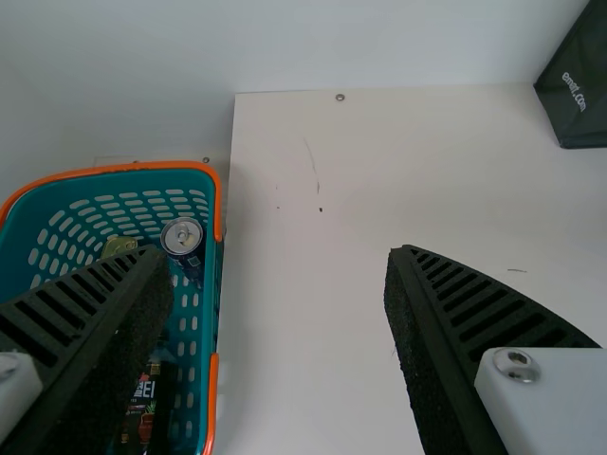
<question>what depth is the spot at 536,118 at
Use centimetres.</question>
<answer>55.7 centimetres</answer>
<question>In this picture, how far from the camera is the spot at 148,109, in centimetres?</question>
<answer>62.5 centimetres</answer>
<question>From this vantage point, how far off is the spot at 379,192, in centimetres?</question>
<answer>51.0 centimetres</answer>
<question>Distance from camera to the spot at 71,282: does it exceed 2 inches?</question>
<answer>yes</answer>
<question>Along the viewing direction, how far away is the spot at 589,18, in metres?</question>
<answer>0.472 metres</answer>
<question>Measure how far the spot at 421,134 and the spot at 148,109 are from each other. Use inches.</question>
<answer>17.7 inches</answer>
